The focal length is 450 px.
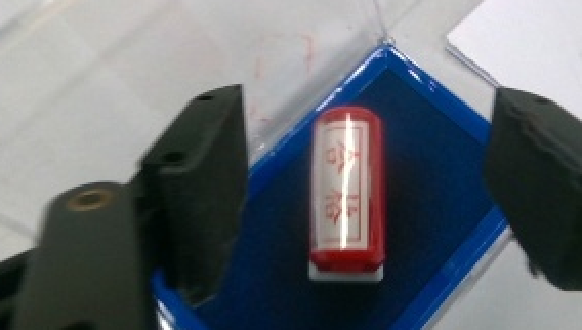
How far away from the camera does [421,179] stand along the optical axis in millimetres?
162

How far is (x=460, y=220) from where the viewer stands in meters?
0.155

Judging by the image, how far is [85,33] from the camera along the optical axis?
0.216 meters

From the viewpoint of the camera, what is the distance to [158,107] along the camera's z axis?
200 mm

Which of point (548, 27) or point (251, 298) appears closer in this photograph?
point (251, 298)

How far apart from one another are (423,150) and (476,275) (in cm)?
5.2

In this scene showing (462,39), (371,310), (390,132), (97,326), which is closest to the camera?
(97,326)

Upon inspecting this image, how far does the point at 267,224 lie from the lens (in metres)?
0.163

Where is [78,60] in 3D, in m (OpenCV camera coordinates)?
(-0.095, -0.047, 0.212)

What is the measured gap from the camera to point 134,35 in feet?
0.700

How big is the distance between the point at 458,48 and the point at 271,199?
0.106 metres

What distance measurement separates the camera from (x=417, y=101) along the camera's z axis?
17.2cm

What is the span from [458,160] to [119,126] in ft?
0.463

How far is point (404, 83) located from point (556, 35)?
7.9cm

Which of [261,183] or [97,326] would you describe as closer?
[97,326]

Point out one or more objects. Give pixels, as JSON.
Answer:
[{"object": "red stamp", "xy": [347, 191]}]

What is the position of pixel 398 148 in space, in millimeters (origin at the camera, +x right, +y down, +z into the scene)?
(41, -6, 167)

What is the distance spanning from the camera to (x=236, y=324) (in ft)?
0.502
